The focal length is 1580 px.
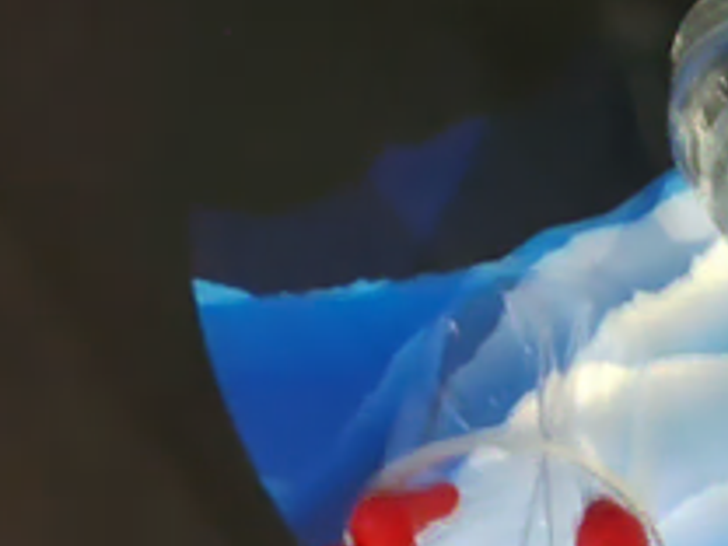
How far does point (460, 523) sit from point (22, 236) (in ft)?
0.460

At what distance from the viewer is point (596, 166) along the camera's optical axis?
15.55 inches

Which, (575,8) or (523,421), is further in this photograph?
(523,421)

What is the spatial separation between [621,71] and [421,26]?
0.050 m

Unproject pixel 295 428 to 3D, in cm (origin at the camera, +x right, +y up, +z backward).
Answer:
(-1.8, -4.3, -44.7)

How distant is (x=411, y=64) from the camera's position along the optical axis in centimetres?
39.2

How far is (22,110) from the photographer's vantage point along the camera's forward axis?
0.417 meters

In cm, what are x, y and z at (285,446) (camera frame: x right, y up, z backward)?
(-2.1, -4.8, -45.0)

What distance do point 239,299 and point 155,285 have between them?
2.2 centimetres

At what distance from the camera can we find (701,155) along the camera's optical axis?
1.027 feet

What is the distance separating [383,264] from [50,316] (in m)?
0.091

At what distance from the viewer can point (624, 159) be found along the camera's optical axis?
39.3 centimetres

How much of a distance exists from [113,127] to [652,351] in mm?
150

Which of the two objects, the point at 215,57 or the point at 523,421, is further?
the point at 523,421

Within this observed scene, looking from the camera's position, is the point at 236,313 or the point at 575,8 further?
the point at 236,313

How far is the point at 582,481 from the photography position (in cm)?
43.9

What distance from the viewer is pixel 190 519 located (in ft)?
1.532

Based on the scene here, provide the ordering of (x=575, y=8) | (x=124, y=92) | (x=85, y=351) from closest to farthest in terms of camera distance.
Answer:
1. (x=575, y=8)
2. (x=124, y=92)
3. (x=85, y=351)

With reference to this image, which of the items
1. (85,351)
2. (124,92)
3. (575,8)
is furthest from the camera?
(85,351)

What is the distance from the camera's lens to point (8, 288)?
0.442 m

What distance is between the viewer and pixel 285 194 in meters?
0.415

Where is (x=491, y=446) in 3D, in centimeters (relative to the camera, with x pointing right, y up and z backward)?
(3.5, -4.8, -43.9)

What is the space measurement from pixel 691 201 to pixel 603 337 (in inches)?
1.83
